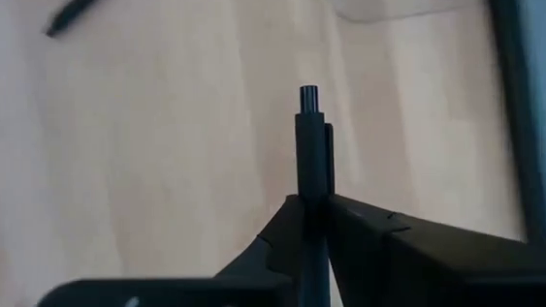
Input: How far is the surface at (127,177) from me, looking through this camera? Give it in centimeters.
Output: 28.8 centimeters
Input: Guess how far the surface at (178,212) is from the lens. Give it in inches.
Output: 11.4 inches
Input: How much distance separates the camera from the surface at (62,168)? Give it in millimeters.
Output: 287 millimeters
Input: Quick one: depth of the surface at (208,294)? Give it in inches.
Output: 1.3 inches
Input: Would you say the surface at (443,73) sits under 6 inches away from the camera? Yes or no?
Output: No
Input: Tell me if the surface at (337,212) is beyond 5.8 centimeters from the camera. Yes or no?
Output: Yes
